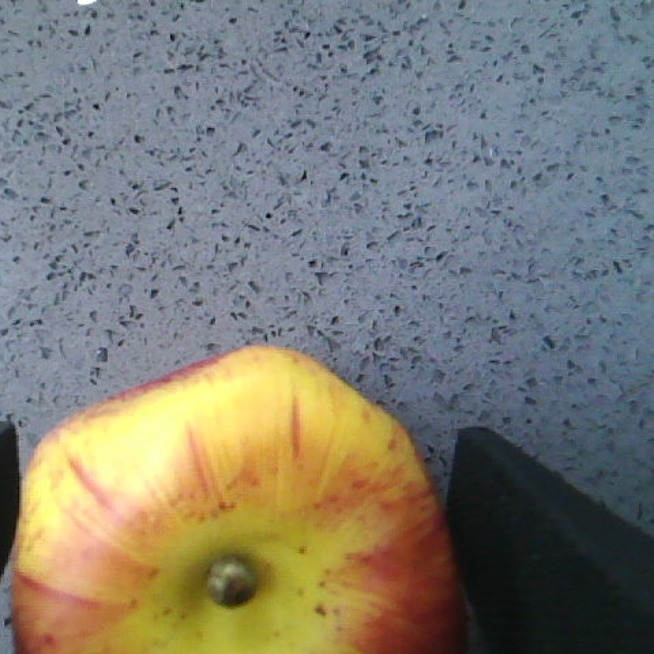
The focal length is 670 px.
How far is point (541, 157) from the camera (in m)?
0.163
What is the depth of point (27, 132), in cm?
15.5
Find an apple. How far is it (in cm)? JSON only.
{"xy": [233, 507], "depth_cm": 8.7}
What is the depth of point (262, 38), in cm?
16.3
